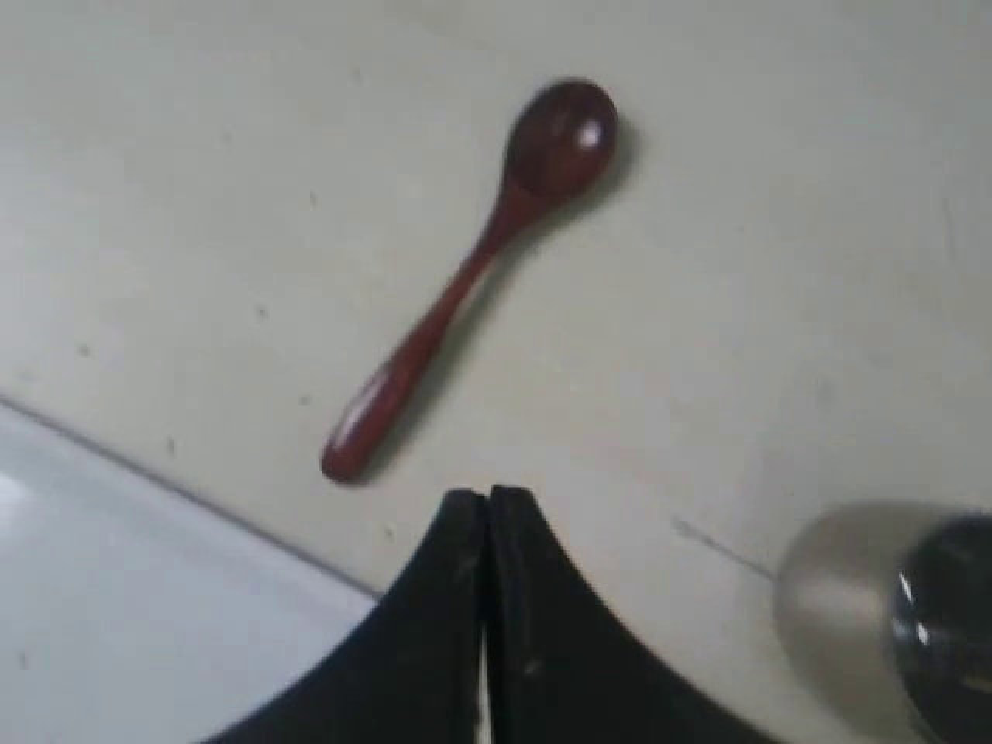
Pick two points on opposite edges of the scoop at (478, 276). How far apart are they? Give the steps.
Actual size ≈ 17.8 cm
Edges: (347, 483), (599, 88)
Apparent size = √((599 − 347)² + (483 − 88)²) = 469 px
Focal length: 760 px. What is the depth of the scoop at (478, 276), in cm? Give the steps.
Distance from the camera = focal length × actual size / apparent size = 760 × 17.8 / 469 = 28.8 cm
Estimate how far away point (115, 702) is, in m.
0.247
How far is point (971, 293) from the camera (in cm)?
32.3
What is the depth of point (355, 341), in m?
0.284
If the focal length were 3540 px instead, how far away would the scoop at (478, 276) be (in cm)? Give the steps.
Distance from the camera = focal length × actual size / apparent size = 3540 × 17.8 / 469 = 134.4 cm
